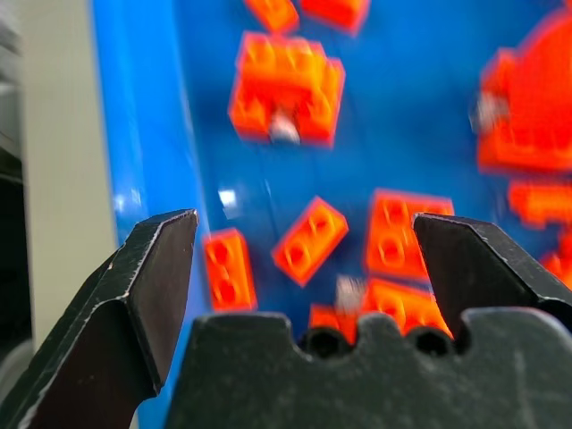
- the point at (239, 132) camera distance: 173 millimeters
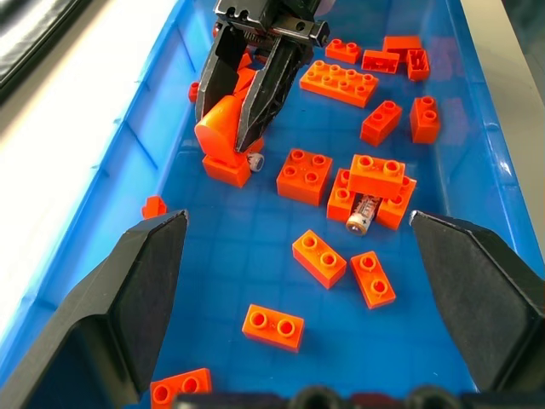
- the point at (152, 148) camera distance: 235 millimeters
